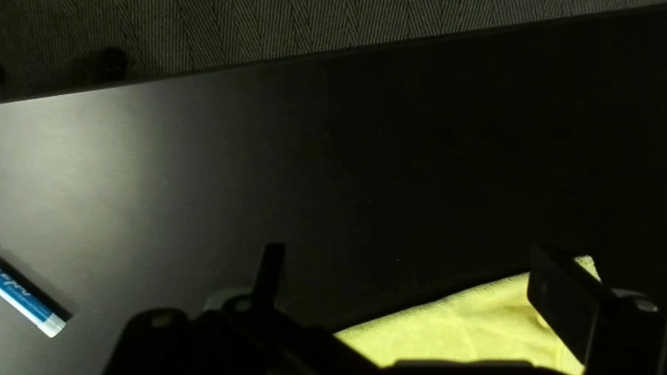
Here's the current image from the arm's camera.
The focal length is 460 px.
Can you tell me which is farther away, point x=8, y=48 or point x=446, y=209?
point x=8, y=48

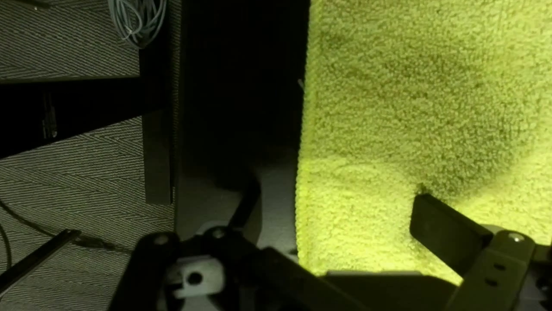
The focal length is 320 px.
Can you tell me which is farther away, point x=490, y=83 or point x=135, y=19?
point x=135, y=19

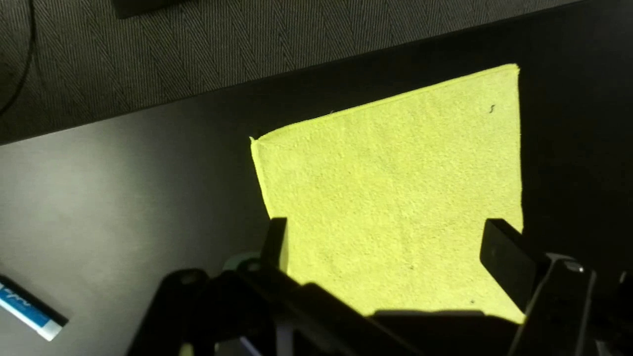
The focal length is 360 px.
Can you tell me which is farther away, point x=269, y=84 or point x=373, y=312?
point x=373, y=312

